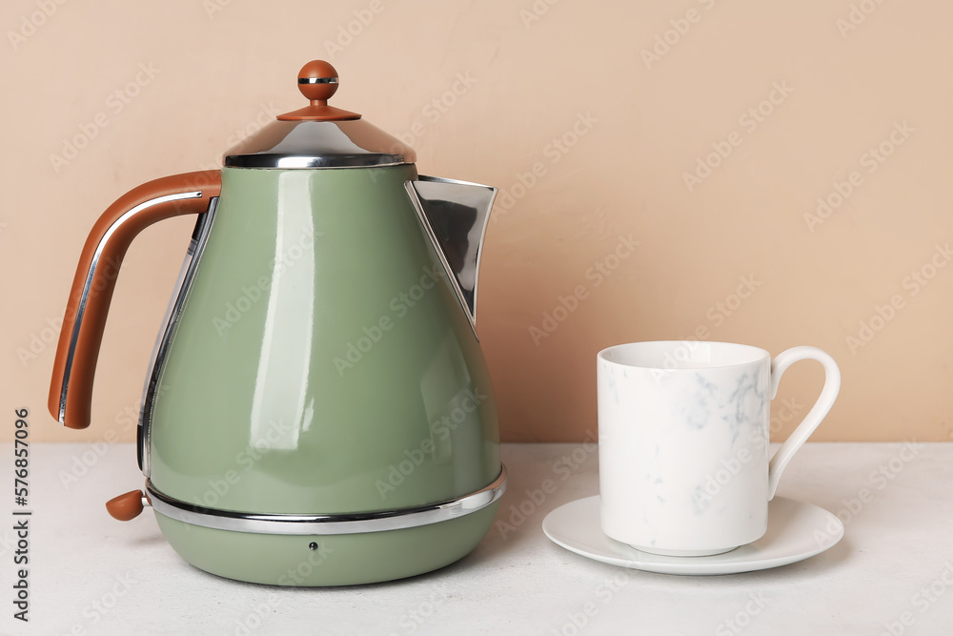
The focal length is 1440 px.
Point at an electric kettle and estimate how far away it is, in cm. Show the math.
Pixel: (304, 359)
Edges: (300, 72), (327, 584)
Apparent size = √((327 − 300)² + (584 − 72)²) = 513 px
True size ≈ 24.5 cm
Depth = focal length × true size / apparent size = 1440 × 24.5 / 513 = 68.8 cm
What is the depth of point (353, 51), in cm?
91.6
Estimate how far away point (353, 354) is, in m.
0.680
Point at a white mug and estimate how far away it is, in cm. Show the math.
Pixel: (694, 441)
Edges: (625, 543), (757, 348)
Apparent size = √((757 − 625)² + (543 − 348)²) = 235 px
True size ≈ 11.3 cm
Depth = focal length × true size / apparent size = 1440 × 11.3 / 235 = 69.2 cm
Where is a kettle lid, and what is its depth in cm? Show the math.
Pixel: (319, 134)
Edges: (226, 152), (409, 146)
Apparent size = √((409 − 226)² + (152 − 146)²) = 183 px
True size ≈ 8.9 cm
Depth = focal length × true size / apparent size = 1440 × 8.9 / 183 = 70.0 cm
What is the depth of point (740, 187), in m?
0.927
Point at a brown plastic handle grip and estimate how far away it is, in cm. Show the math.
Pixel: (104, 282)
Edges: (49, 408), (172, 175)
Apparent size = √((172 − 49)² + (408 − 175)²) = 263 px
True size ≈ 13.3 cm
Depth = focal length × true size / apparent size = 1440 × 13.3 / 263 = 72.8 cm
